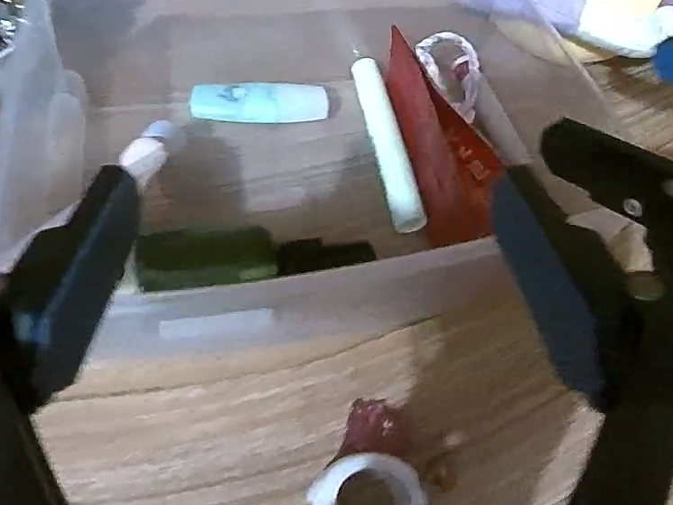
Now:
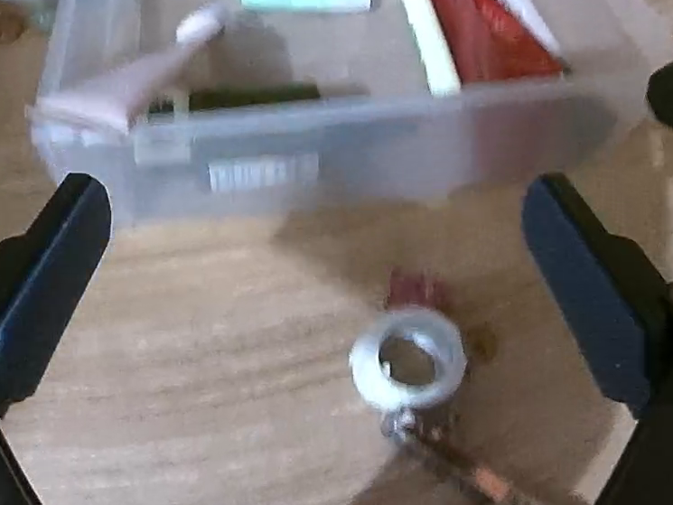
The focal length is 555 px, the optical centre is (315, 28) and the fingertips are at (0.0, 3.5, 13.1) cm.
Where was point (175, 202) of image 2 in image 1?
[128, 342]
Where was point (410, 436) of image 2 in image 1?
out of view
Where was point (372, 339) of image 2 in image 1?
[329, 487]
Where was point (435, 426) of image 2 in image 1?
out of view
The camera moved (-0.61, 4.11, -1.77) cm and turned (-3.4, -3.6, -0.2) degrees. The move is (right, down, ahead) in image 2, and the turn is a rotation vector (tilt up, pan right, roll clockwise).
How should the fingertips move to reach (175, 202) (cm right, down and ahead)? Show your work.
In image 1: (128, 342)
Lens distortion: too large to triangulate
Depth by eye ~ 20.2 cm
Right of the camera ~ -5.4 cm
Down from the camera ~ 6.7 cm
Offset = (right, down, depth) - fingertips = (-5.4, 6.7, 20.2) - (0.0, 3.5, 13.1) = (-5.4, 3.2, 7.1) cm
Is that point where the fingertips would close? no
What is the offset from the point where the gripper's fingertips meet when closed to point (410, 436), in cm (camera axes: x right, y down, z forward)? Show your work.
In image 1: out of view, so can't triangulate
Depth by eye ~ 14.0 cm
Right of the camera ~ 3.0 cm
Down from the camera ~ 13.0 cm
Offset = (right, down, depth) - fingertips = (3.0, 13.0, 14.0) - (0.0, 3.5, 13.1) = (3.0, 9.5, 0.9) cm
Is that point where the fingertips would close? no
